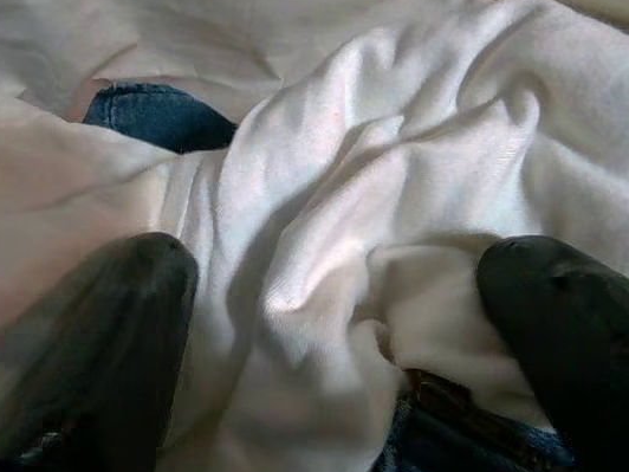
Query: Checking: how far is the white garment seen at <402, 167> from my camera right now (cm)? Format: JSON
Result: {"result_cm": 10.3}
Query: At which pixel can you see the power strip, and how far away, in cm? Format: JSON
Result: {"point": null, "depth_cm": null}
